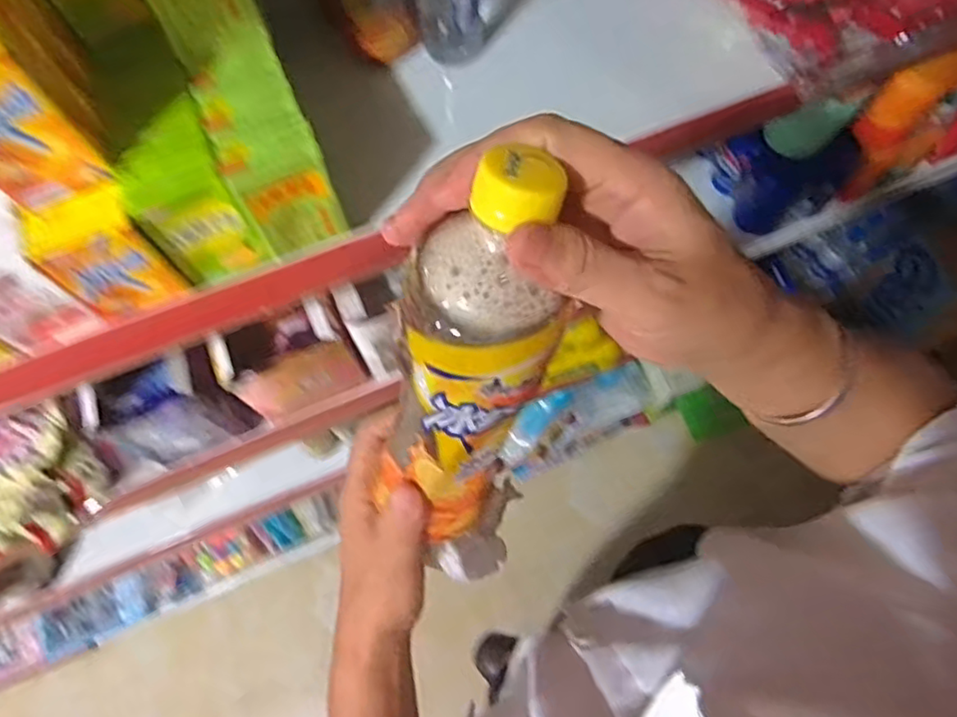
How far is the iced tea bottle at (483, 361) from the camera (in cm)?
31.1
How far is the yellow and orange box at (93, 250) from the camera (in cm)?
46.1
